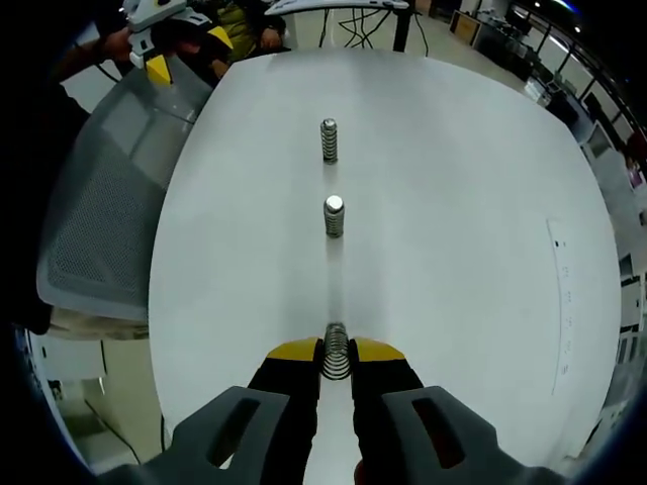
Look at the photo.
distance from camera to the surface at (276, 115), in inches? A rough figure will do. The surface at (276, 115) sits about 10 in away.
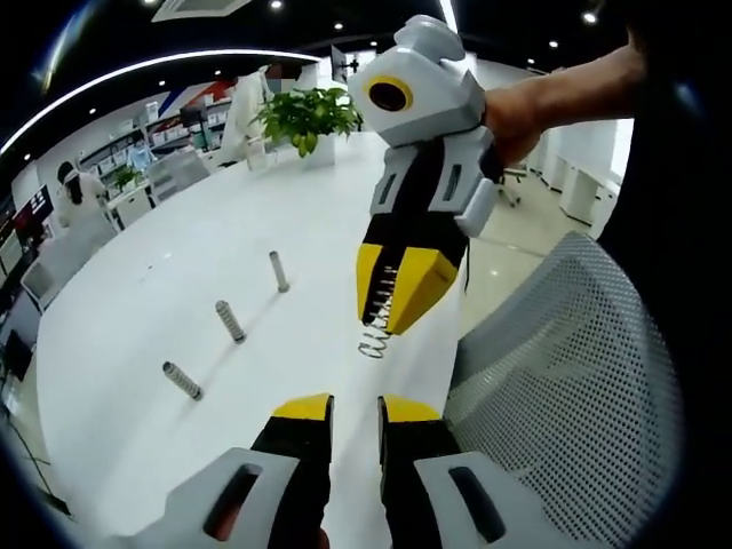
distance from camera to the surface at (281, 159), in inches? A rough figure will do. The surface at (281, 159) sits about 40 in away.
